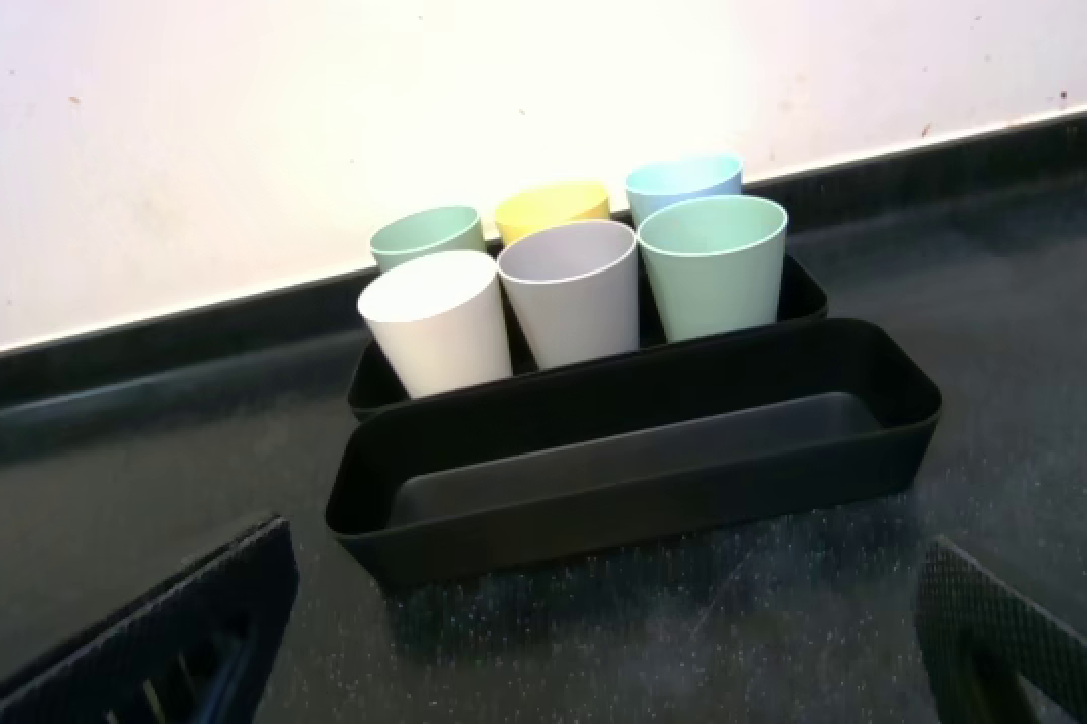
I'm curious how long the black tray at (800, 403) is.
287 millimeters
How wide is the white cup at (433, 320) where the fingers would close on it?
72 millimeters
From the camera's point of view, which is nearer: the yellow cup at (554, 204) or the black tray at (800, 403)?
The black tray
